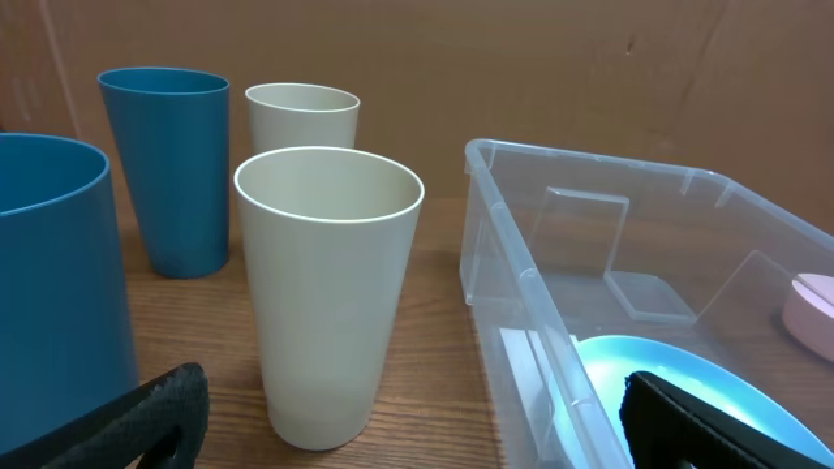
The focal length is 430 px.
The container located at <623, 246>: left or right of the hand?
Right.
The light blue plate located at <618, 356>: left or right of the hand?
Right.
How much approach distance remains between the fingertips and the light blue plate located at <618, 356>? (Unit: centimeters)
About 18.2 cm along the axis.
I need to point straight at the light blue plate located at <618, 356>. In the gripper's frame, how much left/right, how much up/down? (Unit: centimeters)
Move the gripper 15.5 cm right and 15.5 cm down.
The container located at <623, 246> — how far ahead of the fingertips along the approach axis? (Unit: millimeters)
348 mm forward.
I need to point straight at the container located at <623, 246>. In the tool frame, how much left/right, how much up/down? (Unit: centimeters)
To line the gripper up with the container located at <623, 246> in its own frame, it should move 22.9 cm right and 14.6 cm down.
